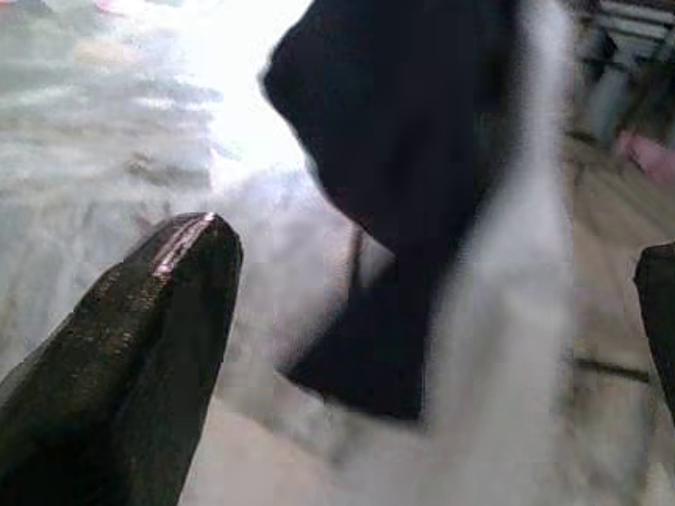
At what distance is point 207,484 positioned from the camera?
2.795ft

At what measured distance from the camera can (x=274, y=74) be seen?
1.306 ft

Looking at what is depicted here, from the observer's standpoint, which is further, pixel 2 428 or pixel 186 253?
pixel 186 253

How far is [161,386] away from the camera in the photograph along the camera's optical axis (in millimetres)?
70

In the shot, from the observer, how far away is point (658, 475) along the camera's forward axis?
3.007 feet

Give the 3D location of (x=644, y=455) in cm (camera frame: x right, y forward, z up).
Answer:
(46.2, 93.8, -30.4)

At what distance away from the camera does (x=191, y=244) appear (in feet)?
0.274

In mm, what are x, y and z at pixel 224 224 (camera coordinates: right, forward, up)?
(-17, 96, 4)

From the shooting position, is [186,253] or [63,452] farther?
[186,253]

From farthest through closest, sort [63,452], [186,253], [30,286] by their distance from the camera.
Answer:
[30,286] > [186,253] > [63,452]

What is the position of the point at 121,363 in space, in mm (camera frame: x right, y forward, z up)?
(-21, 63, -11)

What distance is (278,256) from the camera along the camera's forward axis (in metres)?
1.176

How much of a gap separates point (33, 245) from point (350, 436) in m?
0.649

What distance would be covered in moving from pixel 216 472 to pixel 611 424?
0.597m

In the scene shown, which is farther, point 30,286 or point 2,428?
point 30,286

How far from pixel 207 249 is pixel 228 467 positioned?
2.775 feet

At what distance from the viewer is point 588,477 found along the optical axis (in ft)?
3.001

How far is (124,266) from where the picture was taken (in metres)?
0.081

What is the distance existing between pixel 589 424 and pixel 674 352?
982mm

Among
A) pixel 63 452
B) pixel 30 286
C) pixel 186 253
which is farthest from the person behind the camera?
pixel 30 286

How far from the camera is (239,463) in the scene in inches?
34.59

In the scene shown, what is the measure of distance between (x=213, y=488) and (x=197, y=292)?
0.837 m
